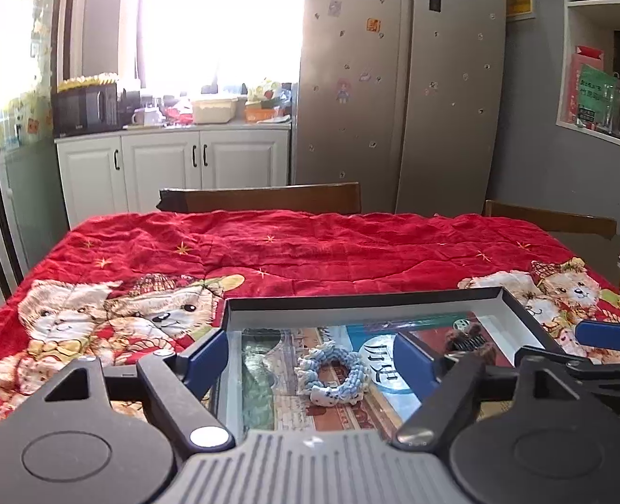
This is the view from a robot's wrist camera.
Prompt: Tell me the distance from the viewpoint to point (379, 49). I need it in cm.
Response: Roughly 122.4 centimetres from the viewpoint.

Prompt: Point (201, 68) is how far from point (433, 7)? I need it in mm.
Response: Just about 1418 millimetres.

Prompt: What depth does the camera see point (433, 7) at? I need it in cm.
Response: 114.1 centimetres or so.

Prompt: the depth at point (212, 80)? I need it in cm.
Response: About 192.5 centimetres from the camera.

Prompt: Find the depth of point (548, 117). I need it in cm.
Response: The camera is 112.4 centimetres from point (548, 117).

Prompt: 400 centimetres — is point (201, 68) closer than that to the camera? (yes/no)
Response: yes

